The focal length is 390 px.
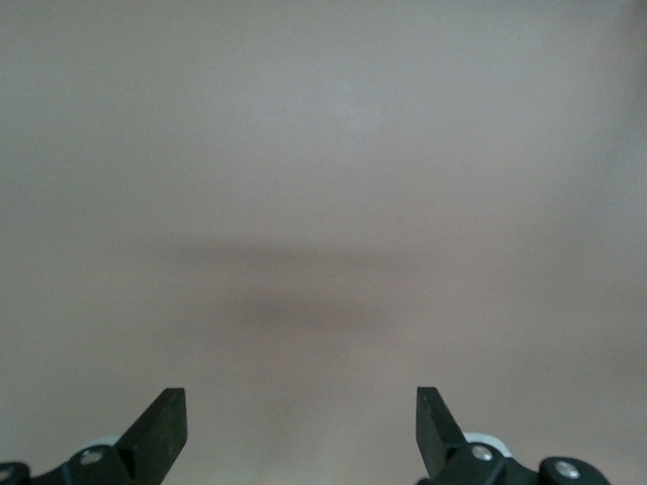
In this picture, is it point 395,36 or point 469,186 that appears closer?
point 395,36

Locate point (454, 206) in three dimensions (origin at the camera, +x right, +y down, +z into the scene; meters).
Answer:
(0.188, -0.059, 0.576)

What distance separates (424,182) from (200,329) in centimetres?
40.0

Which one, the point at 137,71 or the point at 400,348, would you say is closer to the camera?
the point at 137,71

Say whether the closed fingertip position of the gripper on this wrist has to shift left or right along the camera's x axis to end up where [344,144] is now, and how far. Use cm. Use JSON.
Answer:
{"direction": "right", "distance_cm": 3.5}

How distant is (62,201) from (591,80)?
30.35 inches

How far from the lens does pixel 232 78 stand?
0.531m

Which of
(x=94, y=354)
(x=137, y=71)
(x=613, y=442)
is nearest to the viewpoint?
(x=137, y=71)

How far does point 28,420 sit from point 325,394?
0.467m

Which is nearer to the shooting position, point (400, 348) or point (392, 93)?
point (392, 93)

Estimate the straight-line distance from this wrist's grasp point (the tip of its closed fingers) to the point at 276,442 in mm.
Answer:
543

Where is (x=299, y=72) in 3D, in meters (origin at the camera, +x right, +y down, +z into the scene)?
(-0.037, -0.239, 0.533)

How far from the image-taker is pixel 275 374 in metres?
0.614

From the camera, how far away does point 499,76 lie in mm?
544

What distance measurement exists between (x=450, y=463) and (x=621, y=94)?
0.655 m

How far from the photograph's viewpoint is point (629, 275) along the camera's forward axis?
60.8 cm

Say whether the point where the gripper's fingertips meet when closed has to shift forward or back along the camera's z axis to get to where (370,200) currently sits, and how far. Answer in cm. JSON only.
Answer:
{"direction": "forward", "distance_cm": 40.5}

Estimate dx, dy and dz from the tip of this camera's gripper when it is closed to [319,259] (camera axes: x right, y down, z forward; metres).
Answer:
(0.000, -0.044, 0.418)

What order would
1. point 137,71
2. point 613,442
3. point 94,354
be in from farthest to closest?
point 613,442
point 94,354
point 137,71

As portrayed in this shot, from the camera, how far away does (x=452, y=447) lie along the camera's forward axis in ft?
0.369

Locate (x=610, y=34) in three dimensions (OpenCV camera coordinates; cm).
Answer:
(39.3, -29.4, 54.0)

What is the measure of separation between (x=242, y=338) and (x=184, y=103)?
35.1 cm

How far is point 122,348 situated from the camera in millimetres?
596

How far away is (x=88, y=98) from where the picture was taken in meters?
0.528

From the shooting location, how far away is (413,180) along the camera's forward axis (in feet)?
1.860

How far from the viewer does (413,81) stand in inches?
21.31

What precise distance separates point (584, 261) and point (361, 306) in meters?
0.353
